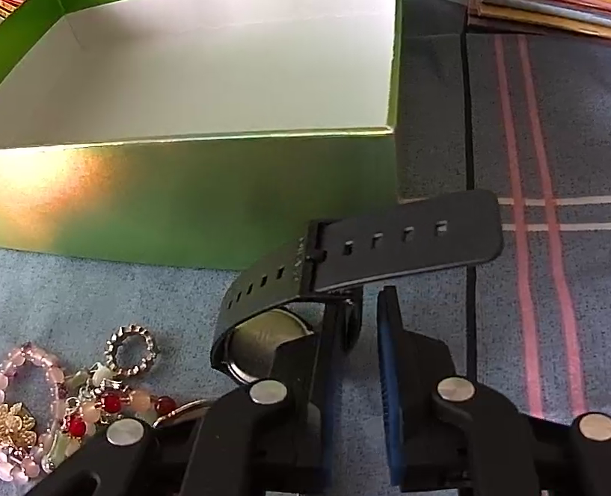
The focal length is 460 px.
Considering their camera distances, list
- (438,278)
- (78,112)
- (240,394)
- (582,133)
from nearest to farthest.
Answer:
(240,394) → (438,278) → (582,133) → (78,112)

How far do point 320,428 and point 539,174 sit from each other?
15.9 centimetres

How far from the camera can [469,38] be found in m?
0.235

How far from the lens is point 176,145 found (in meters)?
0.126

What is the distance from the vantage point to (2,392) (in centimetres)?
16.8

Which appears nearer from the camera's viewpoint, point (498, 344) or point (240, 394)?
point (240, 394)

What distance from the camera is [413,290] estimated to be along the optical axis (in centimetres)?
16.7

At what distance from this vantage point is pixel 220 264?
183 millimetres

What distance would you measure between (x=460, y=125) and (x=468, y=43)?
0.065 m

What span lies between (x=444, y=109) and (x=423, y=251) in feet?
0.500

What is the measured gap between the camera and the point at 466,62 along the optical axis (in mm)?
235

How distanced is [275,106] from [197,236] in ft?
0.344

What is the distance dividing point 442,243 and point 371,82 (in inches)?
6.82

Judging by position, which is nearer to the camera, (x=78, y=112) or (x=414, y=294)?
(x=414, y=294)

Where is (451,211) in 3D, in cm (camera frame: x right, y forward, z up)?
(3.0, 9.2, 0.7)

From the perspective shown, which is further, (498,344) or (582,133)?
(582,133)

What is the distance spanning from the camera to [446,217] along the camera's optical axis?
0.092 metres

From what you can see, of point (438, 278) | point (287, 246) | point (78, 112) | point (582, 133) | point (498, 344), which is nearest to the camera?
point (287, 246)

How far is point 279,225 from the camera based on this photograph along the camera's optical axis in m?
0.153

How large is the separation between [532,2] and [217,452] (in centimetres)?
26.7

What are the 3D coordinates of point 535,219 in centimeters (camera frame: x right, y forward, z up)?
(9.4, 17.2, 1.0)

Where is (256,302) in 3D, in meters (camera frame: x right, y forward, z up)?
(-0.013, 0.122, -0.015)

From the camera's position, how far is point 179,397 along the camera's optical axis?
0.525ft
